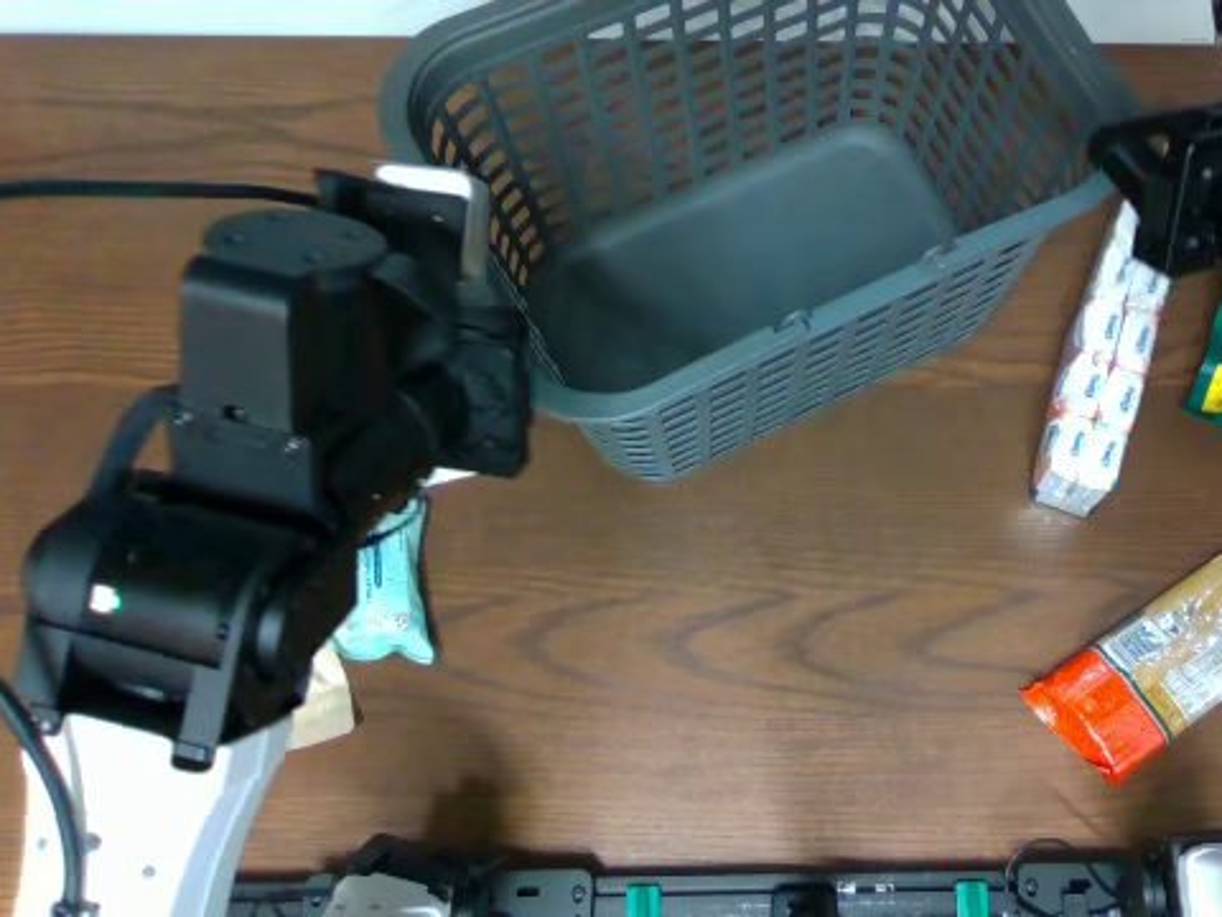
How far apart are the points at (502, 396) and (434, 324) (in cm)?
4.2
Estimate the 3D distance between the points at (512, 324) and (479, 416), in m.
0.042
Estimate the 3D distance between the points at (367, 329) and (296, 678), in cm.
12.0
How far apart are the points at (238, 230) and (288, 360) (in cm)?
5.4
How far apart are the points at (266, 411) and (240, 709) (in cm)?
9.4
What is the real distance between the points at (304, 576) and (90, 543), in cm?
6.2
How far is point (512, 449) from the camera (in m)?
0.511
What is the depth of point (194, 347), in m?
0.368
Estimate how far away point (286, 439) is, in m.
0.379
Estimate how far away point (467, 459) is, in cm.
51.9
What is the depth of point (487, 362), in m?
0.494
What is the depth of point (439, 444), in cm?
48.3
